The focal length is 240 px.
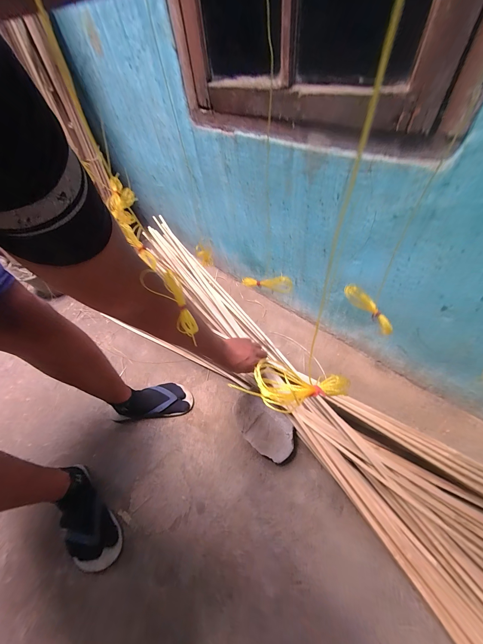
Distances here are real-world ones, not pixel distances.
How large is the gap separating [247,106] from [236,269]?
2.000 ft

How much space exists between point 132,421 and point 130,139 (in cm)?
106.9

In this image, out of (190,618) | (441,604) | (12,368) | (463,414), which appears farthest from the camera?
(12,368)

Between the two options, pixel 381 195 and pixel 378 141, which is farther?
pixel 381 195

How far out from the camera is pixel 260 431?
68.3 centimetres

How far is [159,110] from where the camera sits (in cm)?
76.5

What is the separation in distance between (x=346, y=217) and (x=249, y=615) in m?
0.944

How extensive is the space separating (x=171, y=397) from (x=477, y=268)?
33.57 inches

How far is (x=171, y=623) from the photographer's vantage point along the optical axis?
0.544m

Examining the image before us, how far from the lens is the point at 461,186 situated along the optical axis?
1.382 feet

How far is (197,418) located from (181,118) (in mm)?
931

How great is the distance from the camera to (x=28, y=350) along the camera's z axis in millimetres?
485

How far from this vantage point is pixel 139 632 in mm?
540

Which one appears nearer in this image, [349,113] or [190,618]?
[349,113]

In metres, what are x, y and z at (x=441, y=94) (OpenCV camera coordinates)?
(0.345, -0.391, 0.420)

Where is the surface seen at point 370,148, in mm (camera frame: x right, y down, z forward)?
(257, -346, 488)

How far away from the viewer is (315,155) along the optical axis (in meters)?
0.560

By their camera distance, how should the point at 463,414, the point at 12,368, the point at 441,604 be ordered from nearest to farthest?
the point at 441,604
the point at 463,414
the point at 12,368

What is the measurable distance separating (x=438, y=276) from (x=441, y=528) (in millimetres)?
527

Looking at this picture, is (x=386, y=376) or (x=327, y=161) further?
(x=386, y=376)

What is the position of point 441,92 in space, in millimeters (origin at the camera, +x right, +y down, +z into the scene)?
(344, -395, 420)

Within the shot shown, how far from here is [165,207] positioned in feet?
3.774

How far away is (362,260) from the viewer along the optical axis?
0.650 meters
